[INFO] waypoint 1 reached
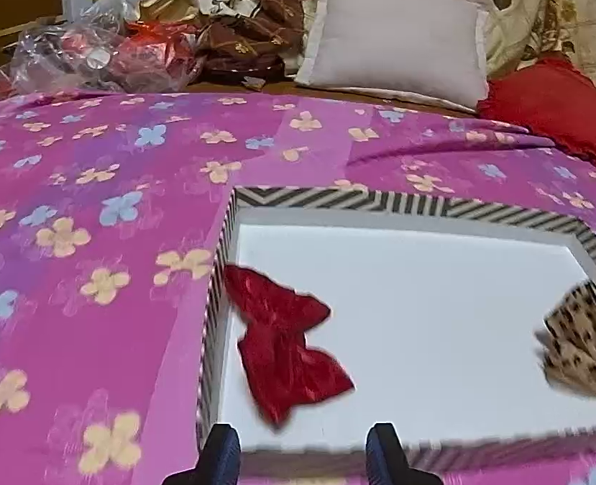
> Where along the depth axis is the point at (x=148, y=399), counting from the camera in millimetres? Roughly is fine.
228
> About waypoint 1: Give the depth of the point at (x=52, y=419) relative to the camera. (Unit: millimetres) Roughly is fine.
209
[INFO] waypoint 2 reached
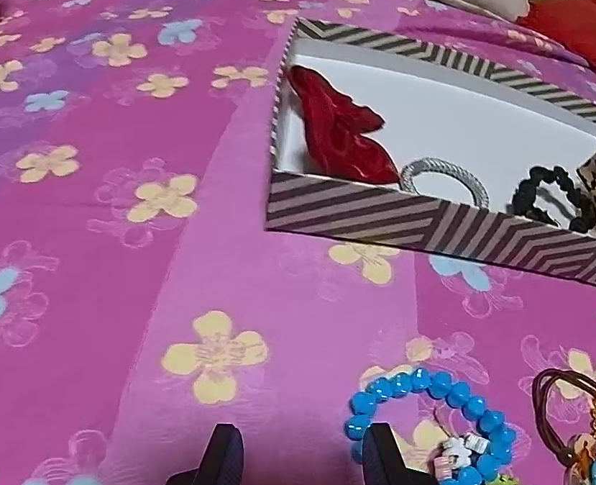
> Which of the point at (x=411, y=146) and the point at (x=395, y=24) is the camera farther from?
point at (x=395, y=24)
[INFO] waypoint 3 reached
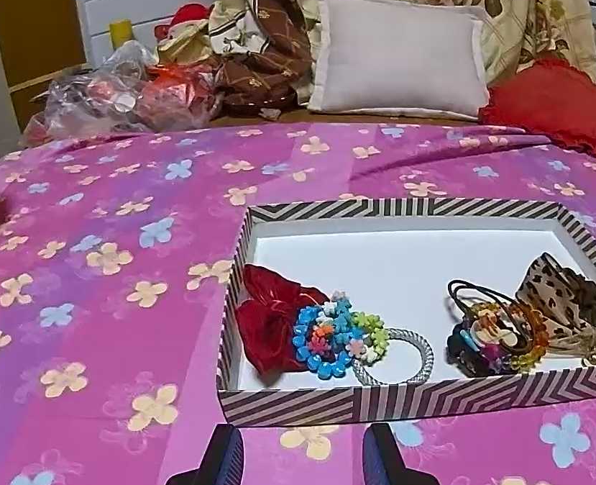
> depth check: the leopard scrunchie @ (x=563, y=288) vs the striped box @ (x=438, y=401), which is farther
leopard scrunchie
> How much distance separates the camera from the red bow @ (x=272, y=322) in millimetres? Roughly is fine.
292
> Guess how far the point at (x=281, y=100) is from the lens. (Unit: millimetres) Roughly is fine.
964
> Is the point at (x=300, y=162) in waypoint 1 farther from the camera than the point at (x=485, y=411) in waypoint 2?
yes
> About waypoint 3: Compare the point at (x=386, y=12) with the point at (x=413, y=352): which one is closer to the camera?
point at (x=413, y=352)
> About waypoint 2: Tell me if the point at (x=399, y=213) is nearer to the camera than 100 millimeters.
no
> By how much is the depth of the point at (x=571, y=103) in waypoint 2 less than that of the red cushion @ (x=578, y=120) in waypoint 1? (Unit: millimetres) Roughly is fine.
302
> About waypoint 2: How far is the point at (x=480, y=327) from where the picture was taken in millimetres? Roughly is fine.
196
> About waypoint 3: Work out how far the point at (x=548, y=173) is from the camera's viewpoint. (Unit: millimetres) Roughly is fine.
579
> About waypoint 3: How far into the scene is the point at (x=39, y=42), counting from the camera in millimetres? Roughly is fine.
1138
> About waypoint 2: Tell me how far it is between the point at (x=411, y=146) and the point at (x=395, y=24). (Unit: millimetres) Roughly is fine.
256
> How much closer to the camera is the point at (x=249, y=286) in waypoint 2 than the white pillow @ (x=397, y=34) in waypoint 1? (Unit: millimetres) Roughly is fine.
665
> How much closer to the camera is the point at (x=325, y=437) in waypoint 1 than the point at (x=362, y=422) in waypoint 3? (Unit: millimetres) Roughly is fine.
40
